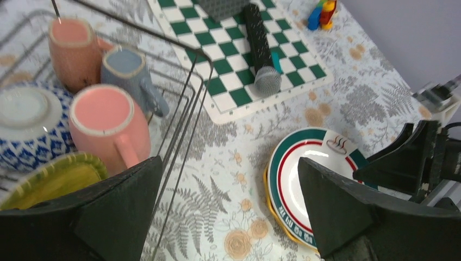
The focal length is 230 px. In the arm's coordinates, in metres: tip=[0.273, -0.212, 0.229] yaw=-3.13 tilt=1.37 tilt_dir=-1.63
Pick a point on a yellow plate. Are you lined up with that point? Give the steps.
Yellow plate: at (269, 202)
Where the gripper would land if it went straight down: (184, 213)
Offset right in the picture ≈ 0.125 m
Offset up in the picture ≈ 0.019 m
Picture right, in the arm's axes = (cos(yaw), sin(yaw)) = (cos(-3.13), sin(-3.13)) = (-1.000, -0.012)
Picture up, in the arm's axes = (-sin(yaw), cos(yaw)) = (0.012, -1.000)
Move = offset right × picture right + offset up × picture up = 0.125 × (-1.000, -0.012) + 0.019 × (0.012, -1.000) = (-0.125, -0.021) m
Goal = tip + move = (0.273, -0.212) + (-0.125, -0.021) = (0.148, -0.233) m
Length of the move = √((-0.125)² + (-0.021)²) = 0.127 m
Lined up (within 0.02 m)? 0.127 ≥ 0.02, so no
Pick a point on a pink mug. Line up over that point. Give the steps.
Pink mug: at (108, 125)
Where the gripper would land if it went straight down: (184, 213)
Offset right in the picture ≈ -0.094 m
Offset up in the picture ≈ 0.056 m
Picture right, in the arm's axes = (cos(yaw), sin(yaw)) = (cos(-3.13), sin(-3.13)) = (-1.000, -0.012)
Picture up, in the arm's axes = (-sin(yaw), cos(yaw)) = (0.012, -1.000)
Move = offset right × picture right + offset up × picture up = -0.094 × (-1.000, -0.012) + 0.056 × (0.012, -1.000) = (0.095, -0.055) m
Goal = tip + move = (0.273, -0.212) + (0.095, -0.055) = (0.368, -0.267) m
Length of the move = √(0.095² + (-0.055)²) = 0.110 m
Lined up before moving (within 0.02 m)? 0.110 ≥ 0.02, so no
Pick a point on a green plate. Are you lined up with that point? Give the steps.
Green plate: at (54, 182)
Where the gripper would land if it went straight down: (184, 213)
Offset right in the picture ≈ -0.117 m
Offset up in the picture ≈ -0.005 m (as if seen from straight overhead; perspective puts the point's pixel above the landing spot)
Picture right, in the arm's axes = (cos(yaw), sin(yaw)) = (cos(-3.13), sin(-3.13)) = (-1.000, -0.012)
Picture up, in the arm's axes = (-sin(yaw), cos(yaw)) = (0.012, -1.000)
Move = offset right × picture right + offset up × picture up = -0.117 × (-1.000, -0.012) + (-0.005) × (0.012, -1.000) = (0.117, 0.006) m
Goal = tip + move = (0.273, -0.212) + (0.117, 0.006) = (0.390, -0.206) m
Length of the move = √(0.117² + 0.006²) = 0.117 m
Lined up (within 0.02 m)? 0.117 ≥ 0.02, so no
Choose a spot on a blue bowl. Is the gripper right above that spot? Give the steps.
Blue bowl: at (27, 144)
Where the gripper would land if it went straight down: (184, 213)
Offset right in the picture ≈ -0.181 m
Offset up in the picture ≈ 0.051 m
Picture right, in the arm's axes = (cos(yaw), sin(yaw)) = (cos(-3.13), sin(-3.13)) = (-1.000, -0.012)
Picture up, in the arm's axes = (-sin(yaw), cos(yaw)) = (0.012, -1.000)
Move = offset right × picture right + offset up × picture up = -0.181 × (-1.000, -0.012) + 0.051 × (0.012, -1.000) = (0.182, -0.049) m
Goal = tip + move = (0.273, -0.212) + (0.182, -0.049) = (0.455, -0.261) m
Length of the move = √(0.182² + (-0.049)²) = 0.188 m
Lined up (within 0.02 m)? 0.188 ≥ 0.02, so no
